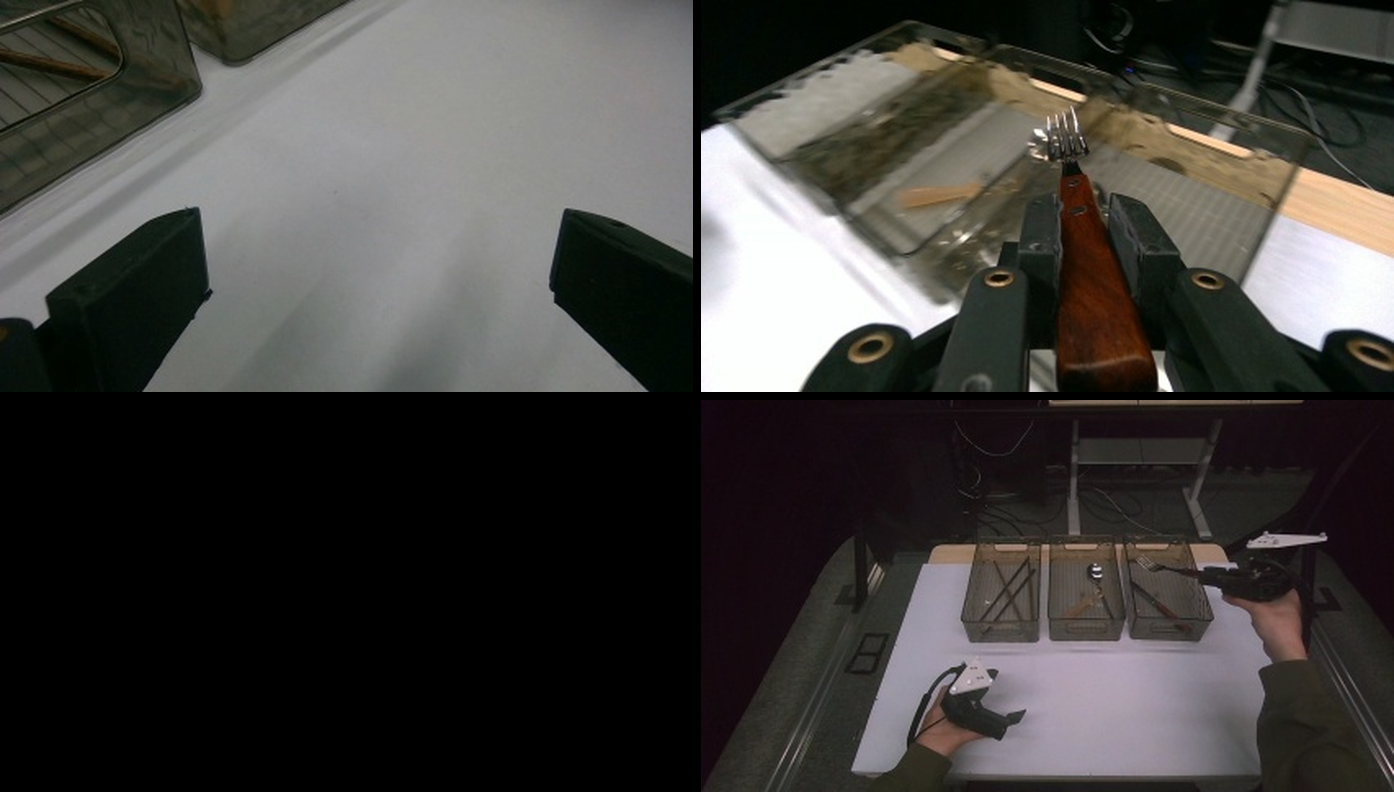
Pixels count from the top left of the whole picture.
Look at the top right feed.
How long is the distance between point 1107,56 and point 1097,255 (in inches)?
63.79

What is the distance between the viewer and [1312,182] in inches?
12.98

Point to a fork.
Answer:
(1065, 139)

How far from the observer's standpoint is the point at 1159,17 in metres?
1.57

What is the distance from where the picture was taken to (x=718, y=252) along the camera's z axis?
0.35m

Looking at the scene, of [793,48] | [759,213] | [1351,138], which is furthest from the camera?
[1351,138]

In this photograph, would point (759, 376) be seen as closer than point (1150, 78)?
Yes

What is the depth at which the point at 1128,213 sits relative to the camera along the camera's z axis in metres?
0.09

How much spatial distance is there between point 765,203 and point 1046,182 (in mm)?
328

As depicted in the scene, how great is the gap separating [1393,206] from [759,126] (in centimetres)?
64.5

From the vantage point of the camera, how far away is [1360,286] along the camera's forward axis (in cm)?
26.2

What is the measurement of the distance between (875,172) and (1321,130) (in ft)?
5.10

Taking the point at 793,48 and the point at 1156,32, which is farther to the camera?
the point at 1156,32

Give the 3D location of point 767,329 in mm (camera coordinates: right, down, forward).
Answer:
(-229, 109, 289)

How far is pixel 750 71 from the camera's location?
2.359 feet

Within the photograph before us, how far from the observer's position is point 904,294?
0.973ft

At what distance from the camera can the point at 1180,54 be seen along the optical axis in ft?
4.95

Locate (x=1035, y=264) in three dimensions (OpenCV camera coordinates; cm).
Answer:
(-0.3, 1.4, 7.5)
